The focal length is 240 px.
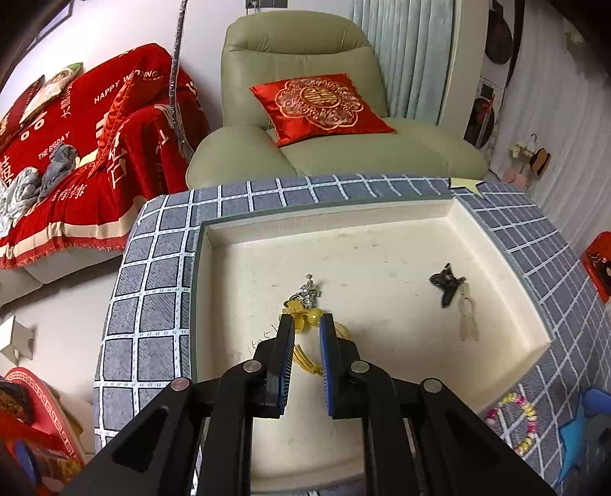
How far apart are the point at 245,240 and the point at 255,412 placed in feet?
0.579

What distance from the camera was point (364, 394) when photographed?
6.8 centimetres

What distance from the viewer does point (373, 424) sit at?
52 millimetres

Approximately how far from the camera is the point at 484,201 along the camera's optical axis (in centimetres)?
31.3

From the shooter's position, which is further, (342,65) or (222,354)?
(342,65)

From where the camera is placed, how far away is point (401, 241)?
0.232 meters

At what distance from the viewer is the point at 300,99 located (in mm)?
660

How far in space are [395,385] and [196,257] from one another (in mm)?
163

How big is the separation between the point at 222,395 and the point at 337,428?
0.099 metres

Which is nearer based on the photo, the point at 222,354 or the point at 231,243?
the point at 222,354

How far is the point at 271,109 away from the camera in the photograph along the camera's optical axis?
0.695m

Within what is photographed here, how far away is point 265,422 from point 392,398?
0.103m

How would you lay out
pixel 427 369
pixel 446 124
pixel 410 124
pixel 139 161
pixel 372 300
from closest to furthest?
1. pixel 427 369
2. pixel 372 300
3. pixel 139 161
4. pixel 410 124
5. pixel 446 124

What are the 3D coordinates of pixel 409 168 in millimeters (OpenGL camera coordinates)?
(276, 252, -563)

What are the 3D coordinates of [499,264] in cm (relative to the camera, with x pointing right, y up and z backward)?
(20.6, -0.3, -19.3)

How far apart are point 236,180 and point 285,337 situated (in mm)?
415

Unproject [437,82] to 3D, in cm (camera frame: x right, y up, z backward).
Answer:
(59.9, 83.1, -73.1)

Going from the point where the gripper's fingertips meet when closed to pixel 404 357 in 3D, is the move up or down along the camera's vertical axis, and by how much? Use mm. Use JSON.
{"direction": "down", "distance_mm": 37}

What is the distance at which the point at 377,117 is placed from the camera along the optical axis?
723 mm

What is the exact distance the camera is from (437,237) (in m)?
0.241

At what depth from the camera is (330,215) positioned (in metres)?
0.227

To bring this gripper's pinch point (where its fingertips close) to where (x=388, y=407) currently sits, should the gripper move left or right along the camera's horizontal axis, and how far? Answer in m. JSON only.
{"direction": "right", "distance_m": 0.024}

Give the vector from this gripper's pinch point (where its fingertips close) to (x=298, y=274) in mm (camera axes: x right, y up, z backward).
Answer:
(-8, 24, -71)

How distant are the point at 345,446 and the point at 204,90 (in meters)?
1.546

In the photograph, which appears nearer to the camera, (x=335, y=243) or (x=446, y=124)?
(x=335, y=243)

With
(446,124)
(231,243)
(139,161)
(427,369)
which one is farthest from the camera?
(446,124)

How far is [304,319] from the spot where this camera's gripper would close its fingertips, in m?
0.035
